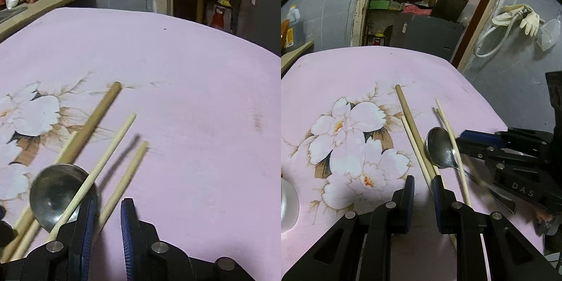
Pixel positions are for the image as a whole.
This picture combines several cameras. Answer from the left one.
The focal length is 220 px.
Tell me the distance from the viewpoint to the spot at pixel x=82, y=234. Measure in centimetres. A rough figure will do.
The depth is 8 centimetres.
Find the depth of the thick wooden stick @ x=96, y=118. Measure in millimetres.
The depth is 180 millimetres.
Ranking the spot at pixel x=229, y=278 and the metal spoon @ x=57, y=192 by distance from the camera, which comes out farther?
That's the metal spoon @ x=57, y=192.
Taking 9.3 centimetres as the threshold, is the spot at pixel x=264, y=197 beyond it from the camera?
Yes.
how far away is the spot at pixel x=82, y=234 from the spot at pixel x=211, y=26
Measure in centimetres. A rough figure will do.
They're about 167 centimetres apart.
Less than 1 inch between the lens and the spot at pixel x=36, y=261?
No.
